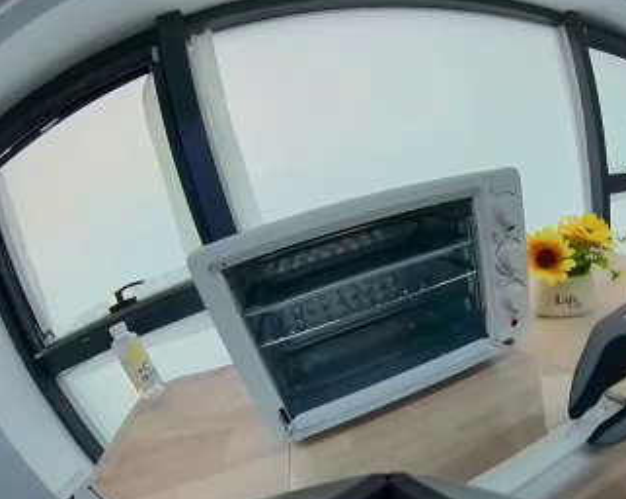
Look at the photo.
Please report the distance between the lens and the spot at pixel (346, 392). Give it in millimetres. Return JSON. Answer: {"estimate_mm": 385}
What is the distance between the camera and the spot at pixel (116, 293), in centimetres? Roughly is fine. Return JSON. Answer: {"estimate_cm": 106}
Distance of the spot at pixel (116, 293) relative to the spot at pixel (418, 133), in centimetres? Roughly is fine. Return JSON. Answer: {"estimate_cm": 127}
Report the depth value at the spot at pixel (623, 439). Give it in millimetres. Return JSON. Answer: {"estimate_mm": 112}
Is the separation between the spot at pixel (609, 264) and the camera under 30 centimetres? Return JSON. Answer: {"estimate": false}
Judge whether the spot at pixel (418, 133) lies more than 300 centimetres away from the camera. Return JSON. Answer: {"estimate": false}
